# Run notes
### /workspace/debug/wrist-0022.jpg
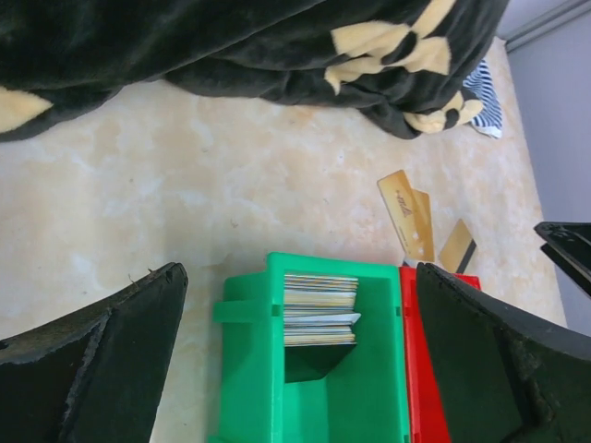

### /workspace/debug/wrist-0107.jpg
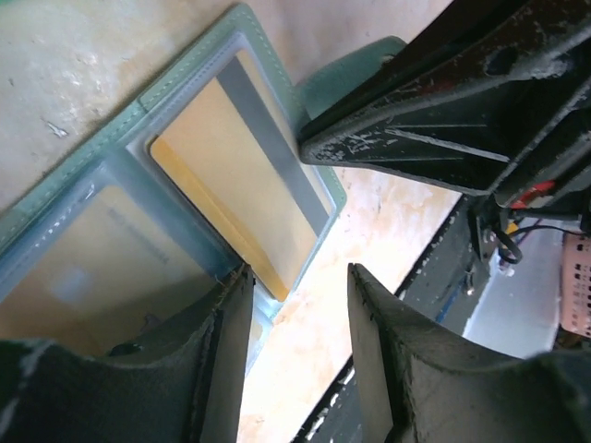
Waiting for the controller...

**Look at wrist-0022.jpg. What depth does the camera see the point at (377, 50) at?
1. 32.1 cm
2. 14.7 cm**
1.

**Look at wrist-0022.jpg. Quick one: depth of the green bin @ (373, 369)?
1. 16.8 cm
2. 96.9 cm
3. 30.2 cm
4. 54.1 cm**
3.

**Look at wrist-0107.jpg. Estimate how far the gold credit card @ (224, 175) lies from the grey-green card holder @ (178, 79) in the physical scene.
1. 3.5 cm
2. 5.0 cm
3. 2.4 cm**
1.

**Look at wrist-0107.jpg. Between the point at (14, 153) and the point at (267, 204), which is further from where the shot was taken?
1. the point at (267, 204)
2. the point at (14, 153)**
1.

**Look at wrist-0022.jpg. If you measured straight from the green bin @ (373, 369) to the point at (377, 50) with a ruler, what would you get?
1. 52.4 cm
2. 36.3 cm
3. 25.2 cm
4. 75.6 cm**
3.

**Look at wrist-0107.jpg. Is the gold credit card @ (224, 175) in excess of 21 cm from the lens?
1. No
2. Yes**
1.

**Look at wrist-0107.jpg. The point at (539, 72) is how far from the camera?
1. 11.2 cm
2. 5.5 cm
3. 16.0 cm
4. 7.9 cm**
1.

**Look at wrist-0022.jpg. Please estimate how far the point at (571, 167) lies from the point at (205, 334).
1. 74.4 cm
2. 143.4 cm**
1.

